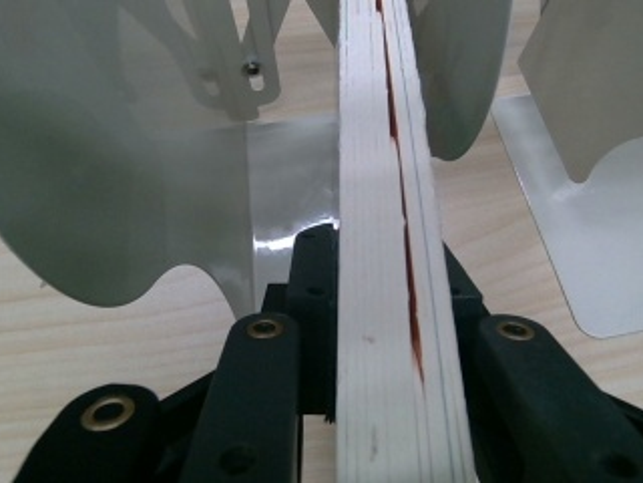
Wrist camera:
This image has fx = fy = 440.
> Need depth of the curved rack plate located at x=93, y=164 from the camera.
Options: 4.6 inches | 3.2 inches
3.2 inches
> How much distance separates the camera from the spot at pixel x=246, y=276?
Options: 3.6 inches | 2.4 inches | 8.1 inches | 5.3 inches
8.1 inches
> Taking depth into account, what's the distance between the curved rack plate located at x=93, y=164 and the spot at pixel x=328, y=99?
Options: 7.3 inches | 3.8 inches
7.3 inches
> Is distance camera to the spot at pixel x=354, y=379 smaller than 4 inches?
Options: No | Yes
Yes
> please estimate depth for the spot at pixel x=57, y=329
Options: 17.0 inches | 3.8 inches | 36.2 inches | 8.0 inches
8.0 inches
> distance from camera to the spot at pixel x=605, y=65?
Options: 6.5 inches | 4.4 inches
6.5 inches
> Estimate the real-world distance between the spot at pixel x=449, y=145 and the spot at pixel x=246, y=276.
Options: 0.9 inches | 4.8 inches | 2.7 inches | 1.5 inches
4.8 inches
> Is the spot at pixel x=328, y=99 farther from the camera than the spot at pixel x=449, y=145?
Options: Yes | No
Yes
